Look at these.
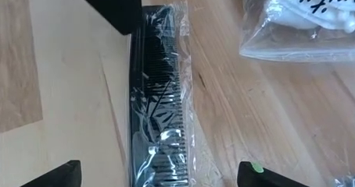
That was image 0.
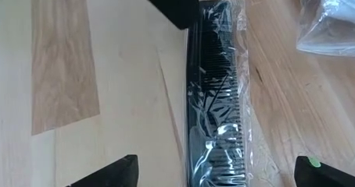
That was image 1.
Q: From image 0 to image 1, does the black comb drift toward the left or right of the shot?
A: Right
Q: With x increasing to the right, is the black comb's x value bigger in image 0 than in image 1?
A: No
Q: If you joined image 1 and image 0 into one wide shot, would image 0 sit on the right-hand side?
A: Yes
